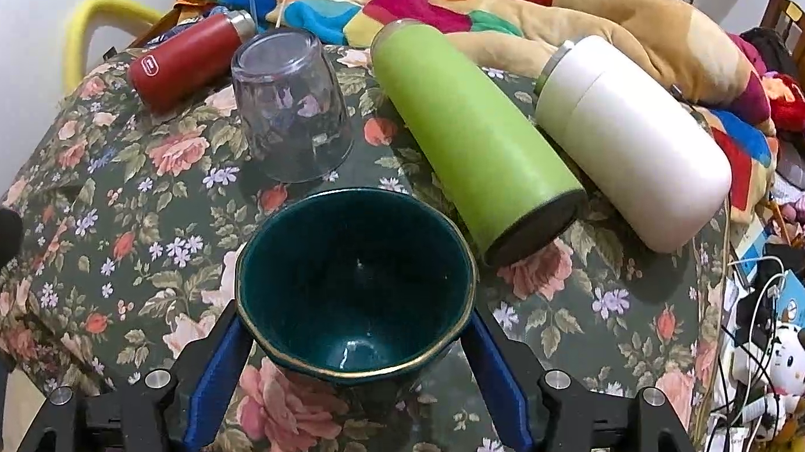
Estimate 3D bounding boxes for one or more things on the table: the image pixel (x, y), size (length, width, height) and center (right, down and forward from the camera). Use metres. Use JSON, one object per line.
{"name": "green tumbler", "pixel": [514, 194], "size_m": [0.165, 0.053, 0.062], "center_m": [0.031, -0.055, 0.209]}

